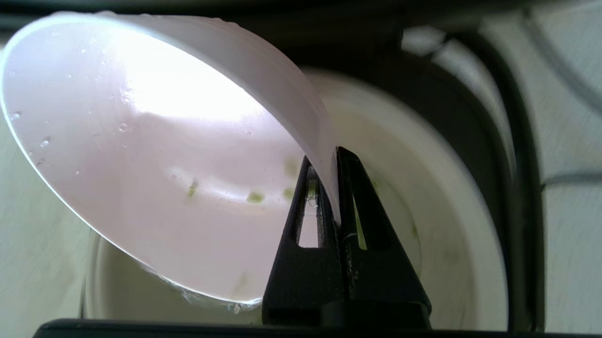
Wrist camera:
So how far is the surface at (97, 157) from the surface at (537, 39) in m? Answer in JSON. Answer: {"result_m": 0.426}
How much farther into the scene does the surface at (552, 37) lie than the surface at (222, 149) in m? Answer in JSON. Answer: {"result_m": 0.169}
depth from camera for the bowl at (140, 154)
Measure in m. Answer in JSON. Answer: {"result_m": 0.150}
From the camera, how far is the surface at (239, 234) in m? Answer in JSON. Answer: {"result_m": 0.160}
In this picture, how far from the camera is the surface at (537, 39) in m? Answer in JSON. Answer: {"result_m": 0.331}
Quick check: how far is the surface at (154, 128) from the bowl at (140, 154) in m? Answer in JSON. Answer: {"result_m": 0.015}
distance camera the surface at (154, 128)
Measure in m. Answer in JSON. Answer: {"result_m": 0.151}
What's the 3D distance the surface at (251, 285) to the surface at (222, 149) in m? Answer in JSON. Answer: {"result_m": 0.070}
